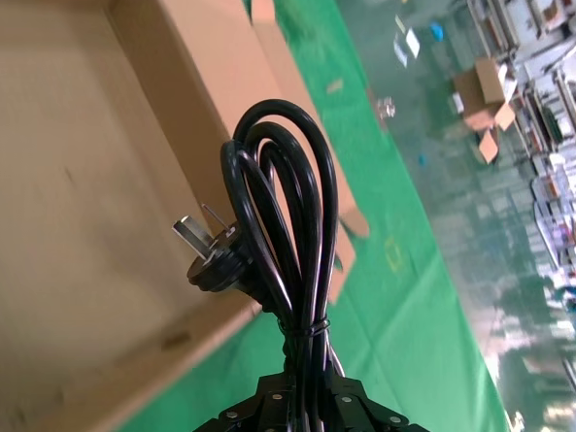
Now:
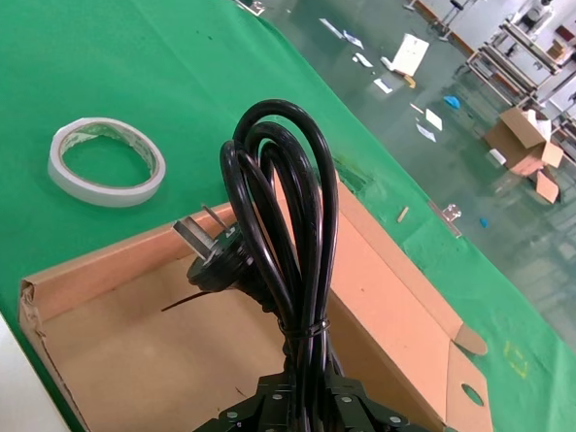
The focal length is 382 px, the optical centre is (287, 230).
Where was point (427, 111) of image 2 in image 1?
[410, 32]
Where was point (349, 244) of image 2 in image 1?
[258, 81]
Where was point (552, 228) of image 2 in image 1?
[479, 188]
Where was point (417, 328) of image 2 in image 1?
hidden
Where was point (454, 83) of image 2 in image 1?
[446, 14]
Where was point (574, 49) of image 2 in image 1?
[566, 18]
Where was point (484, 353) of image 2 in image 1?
[364, 237]
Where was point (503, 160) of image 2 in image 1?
[461, 108]
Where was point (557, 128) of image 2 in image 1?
[519, 94]
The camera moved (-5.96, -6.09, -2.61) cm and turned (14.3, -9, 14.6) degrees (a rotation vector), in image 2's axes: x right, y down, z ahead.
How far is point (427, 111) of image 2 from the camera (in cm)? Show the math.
Same point in image 1: (410, 32)
Lens distortion: small
Corrected for the turn = (410, 32) rotated by (-14.3, 9, -14.6) degrees = (422, 104)
Disparity in y = 104 - 111 = -7 px, too small to triangulate
Estimated depth ≈ 362.2 cm
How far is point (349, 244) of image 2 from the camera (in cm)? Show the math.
Same point in image 1: (258, 81)
Lens distortion: small
Corrected for the turn = (258, 81) rotated by (-14.3, 9, -14.6) degrees = (295, 187)
Disparity in y = 187 - 244 = -57 px
Pixels from centre = 187 - 230 = -43 px
Depth = (focal length * move down - pixels from centre * move ahead) / disparity = (382 * (-6.09) - (-43) * (-2.61)) / (-57) = (-2326.38 - 112.23) / (-57) = -2438.61 / (-57) = 42.8 cm
